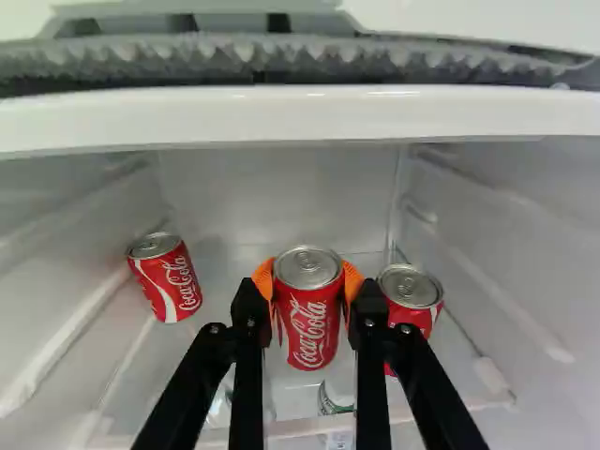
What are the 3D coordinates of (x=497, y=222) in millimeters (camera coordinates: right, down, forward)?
(181, -11, 213)

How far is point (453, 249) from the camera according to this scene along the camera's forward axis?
0.275 meters

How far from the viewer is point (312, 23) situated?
64 mm

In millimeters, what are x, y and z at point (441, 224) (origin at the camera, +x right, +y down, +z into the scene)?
(174, -13, 294)

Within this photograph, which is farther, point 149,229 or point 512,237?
point 149,229

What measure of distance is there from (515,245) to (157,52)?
10.77 inches

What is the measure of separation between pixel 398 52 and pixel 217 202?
1.115ft

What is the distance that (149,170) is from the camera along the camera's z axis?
302mm

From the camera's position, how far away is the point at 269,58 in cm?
7.2

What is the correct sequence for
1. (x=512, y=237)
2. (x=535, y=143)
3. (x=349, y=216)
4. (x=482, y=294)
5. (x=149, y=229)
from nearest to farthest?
(x=535, y=143) → (x=512, y=237) → (x=482, y=294) → (x=149, y=229) → (x=349, y=216)

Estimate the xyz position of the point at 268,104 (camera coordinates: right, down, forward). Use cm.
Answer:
(-1.3, -4.4, 7.5)

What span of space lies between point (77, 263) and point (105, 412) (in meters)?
0.140

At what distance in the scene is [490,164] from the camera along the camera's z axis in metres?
0.215

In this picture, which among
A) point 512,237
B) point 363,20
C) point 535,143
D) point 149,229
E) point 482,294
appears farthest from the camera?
point 149,229

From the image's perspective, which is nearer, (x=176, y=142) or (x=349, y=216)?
(x=176, y=142)

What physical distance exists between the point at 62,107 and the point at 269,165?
0.284 metres

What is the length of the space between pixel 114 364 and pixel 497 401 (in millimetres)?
380

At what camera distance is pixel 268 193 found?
36.5cm

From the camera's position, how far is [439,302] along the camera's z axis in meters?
0.185

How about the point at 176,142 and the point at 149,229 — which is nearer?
the point at 176,142

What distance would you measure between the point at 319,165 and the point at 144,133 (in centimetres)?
29.6

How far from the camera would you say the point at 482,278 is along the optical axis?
23.5 cm

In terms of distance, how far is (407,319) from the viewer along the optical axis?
0.185 meters
